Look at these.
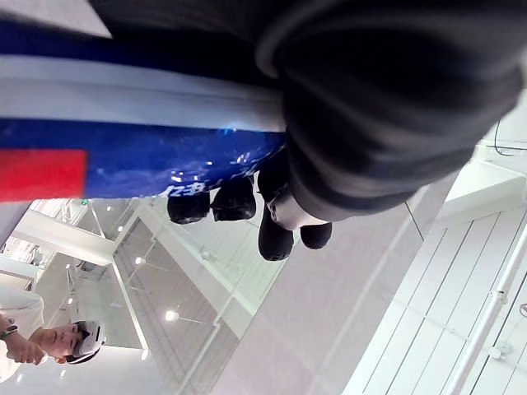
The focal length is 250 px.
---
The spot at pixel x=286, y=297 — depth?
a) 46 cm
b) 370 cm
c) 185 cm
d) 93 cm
d
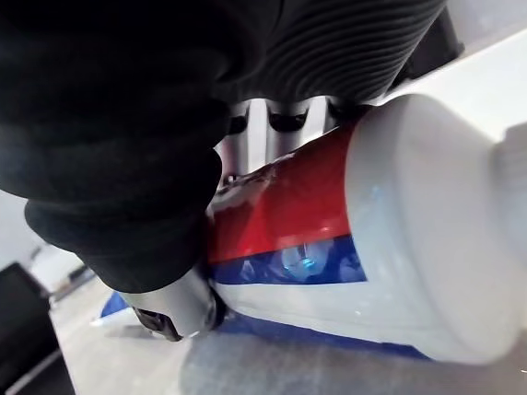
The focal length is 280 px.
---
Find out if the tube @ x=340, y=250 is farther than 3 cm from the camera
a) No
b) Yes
b
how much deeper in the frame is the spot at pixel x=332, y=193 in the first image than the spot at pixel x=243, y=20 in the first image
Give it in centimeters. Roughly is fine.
2 cm
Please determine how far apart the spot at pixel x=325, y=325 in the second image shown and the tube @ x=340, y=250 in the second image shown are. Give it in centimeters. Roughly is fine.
2 cm
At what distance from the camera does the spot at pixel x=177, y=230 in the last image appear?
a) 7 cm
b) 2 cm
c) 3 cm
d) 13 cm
a
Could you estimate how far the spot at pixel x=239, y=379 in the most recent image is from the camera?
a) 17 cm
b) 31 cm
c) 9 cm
c
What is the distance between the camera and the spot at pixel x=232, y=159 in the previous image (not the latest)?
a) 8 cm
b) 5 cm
a
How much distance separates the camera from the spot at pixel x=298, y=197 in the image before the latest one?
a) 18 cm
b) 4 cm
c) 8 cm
c
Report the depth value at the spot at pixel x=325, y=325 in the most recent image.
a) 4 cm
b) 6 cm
b
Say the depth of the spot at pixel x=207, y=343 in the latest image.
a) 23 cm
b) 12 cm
b
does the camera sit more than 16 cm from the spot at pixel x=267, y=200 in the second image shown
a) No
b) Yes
a
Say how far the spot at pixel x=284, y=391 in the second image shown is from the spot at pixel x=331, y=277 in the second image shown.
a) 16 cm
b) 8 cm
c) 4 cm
c
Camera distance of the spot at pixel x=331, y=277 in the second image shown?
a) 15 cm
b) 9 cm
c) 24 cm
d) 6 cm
d
